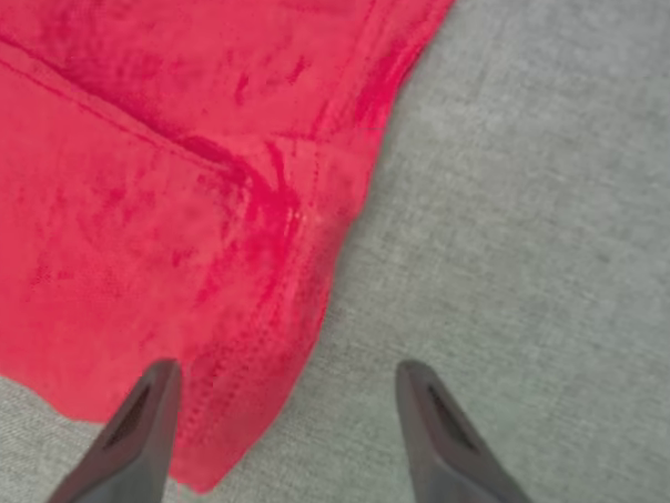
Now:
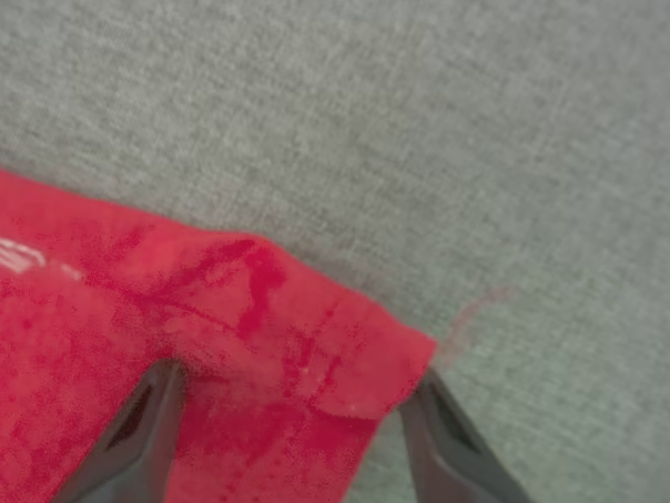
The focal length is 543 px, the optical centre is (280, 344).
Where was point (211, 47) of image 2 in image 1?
out of view
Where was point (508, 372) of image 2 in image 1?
out of view
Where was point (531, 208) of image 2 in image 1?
out of view
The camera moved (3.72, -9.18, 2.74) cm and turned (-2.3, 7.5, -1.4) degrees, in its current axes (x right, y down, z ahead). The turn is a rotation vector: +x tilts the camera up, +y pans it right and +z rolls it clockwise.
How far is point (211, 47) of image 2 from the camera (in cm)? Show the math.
Same point in image 1: out of view, so can't triangulate
Estimated depth: about 9.5 cm
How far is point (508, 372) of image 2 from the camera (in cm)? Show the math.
Same point in image 1: out of view, so can't triangulate
Estimated depth: about 10.6 cm
